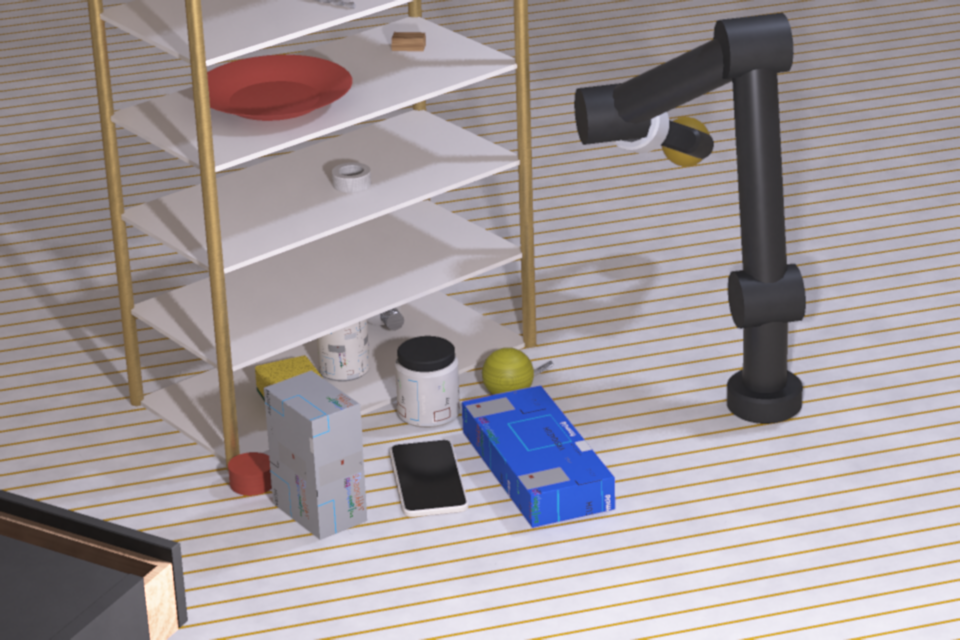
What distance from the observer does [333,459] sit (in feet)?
10.188

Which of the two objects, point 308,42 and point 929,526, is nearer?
point 929,526

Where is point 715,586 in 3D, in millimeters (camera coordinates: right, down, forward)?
(265, 300, 3027)

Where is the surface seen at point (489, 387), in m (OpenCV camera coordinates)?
(0.012, 0.085, 3.395)

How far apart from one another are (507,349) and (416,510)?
311 mm

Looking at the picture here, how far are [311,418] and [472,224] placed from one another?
57.2 centimetres

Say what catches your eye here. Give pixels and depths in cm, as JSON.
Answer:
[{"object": "jar", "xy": [427, 381], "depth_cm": 332.5}, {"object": "cylinder", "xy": [250, 474], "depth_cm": 322.1}]

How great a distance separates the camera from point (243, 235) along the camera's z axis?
324.8cm

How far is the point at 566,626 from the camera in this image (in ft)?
9.734

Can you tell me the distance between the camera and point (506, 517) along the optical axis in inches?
124.83

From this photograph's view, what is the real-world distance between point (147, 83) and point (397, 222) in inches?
37.52

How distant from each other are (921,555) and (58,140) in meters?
1.703

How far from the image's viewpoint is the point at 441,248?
349.7 centimetres

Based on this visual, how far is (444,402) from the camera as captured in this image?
334.6cm

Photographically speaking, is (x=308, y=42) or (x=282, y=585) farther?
(x=308, y=42)

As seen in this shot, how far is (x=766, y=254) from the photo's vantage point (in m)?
3.267

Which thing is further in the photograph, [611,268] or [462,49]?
[611,268]

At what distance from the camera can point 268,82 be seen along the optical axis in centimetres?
331.6
